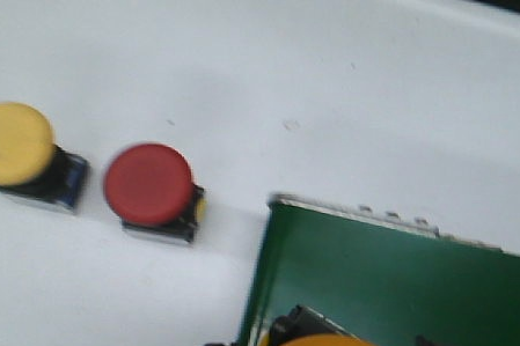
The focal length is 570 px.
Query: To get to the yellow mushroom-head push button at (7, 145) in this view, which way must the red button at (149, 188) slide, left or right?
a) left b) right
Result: a) left
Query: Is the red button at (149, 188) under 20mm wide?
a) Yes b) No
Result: b) No
